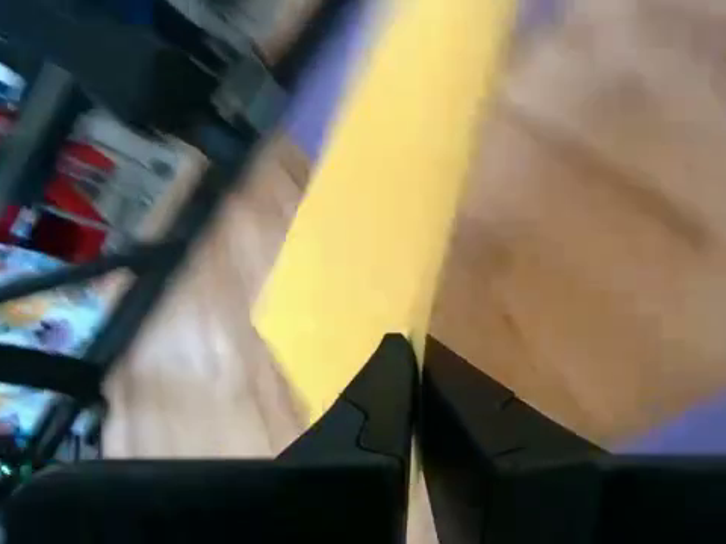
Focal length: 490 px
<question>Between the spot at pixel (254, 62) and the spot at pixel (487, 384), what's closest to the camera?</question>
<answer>spot at pixel (487, 384)</answer>
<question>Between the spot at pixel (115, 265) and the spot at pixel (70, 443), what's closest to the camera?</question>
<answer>spot at pixel (115, 265)</answer>
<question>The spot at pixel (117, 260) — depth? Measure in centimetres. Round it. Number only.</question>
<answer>54</answer>
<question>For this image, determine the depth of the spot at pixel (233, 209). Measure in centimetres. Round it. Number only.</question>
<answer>52</answer>
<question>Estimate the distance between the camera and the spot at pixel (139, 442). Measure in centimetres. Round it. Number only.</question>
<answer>51</answer>
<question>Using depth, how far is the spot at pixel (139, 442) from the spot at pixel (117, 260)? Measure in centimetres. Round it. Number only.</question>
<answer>20</answer>
